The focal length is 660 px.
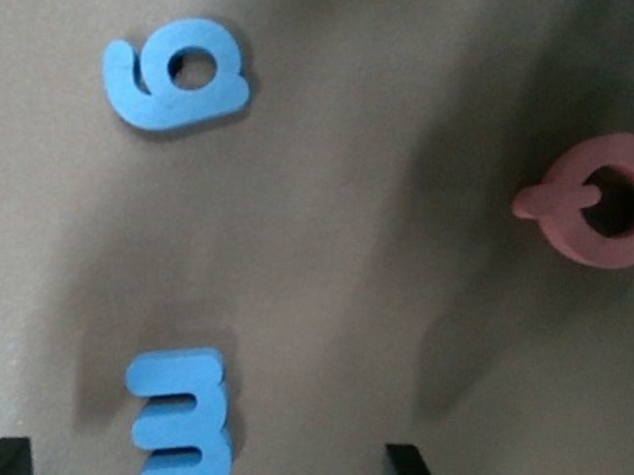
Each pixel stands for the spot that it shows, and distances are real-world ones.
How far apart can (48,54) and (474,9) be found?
0.105 meters

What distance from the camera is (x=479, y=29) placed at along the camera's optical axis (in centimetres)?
16.6

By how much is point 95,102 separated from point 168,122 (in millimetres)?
21

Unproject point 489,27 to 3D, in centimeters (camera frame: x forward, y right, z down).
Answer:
(16.6, 4.2, -5.2)

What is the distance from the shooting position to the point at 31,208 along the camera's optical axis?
15.8 cm

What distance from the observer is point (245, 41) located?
0.523ft

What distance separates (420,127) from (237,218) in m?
0.051

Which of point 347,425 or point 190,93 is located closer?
point 190,93

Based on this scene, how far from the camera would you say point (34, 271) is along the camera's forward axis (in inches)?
6.27

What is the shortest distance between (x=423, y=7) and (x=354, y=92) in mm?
27

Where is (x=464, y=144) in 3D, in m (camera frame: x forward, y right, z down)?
(0.168, 0.036, -0.023)

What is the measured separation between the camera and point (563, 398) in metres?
0.178

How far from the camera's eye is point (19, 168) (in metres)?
0.156

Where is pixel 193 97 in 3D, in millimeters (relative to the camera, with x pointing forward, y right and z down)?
(152, -29, -33)

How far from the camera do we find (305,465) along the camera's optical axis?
17.3cm

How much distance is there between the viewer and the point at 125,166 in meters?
0.159

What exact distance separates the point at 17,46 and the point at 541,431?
0.166m

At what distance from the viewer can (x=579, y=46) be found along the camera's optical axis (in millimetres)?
169

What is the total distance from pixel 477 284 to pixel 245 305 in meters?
0.059
